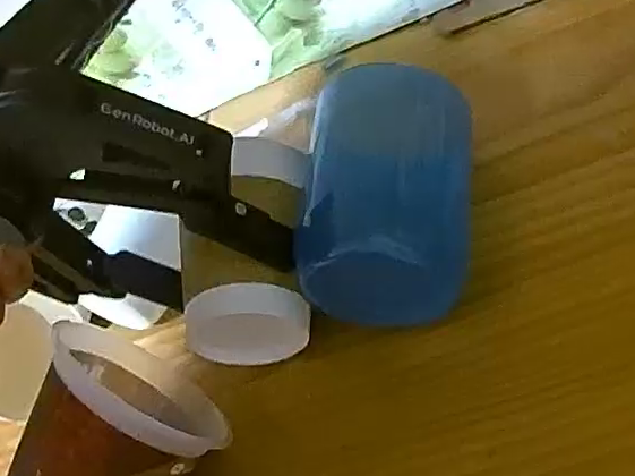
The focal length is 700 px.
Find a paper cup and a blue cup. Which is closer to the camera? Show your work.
Paper cup: at (2, 379), depth ≈ 36.4 cm
Blue cup: at (386, 226), depth ≈ 24.9 cm
Depths: 24.9 < 36.4
Closer to the camera: blue cup
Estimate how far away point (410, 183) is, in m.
0.257
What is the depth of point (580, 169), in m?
0.284
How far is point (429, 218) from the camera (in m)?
0.254
